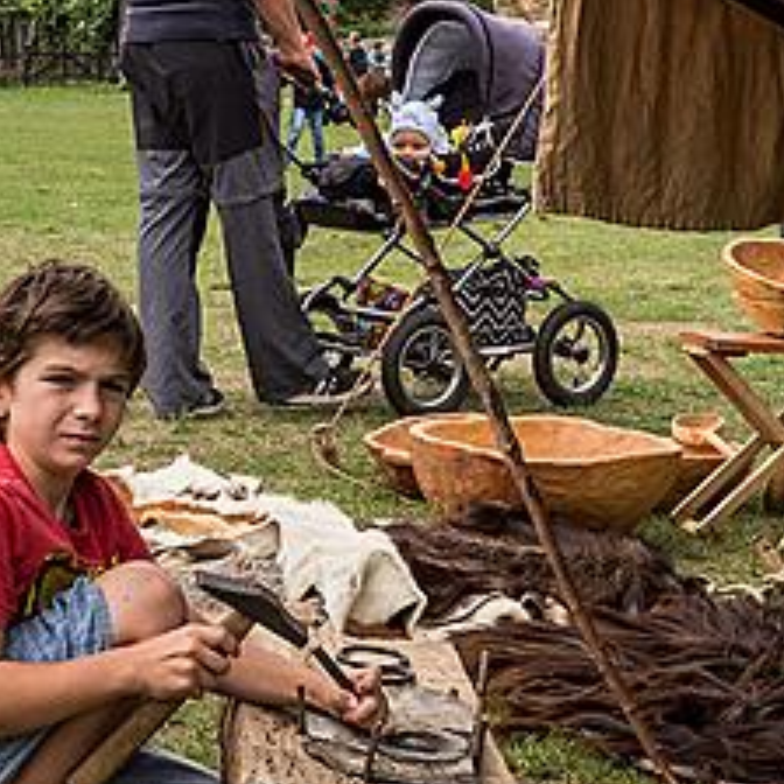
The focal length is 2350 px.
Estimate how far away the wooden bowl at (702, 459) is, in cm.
527.7
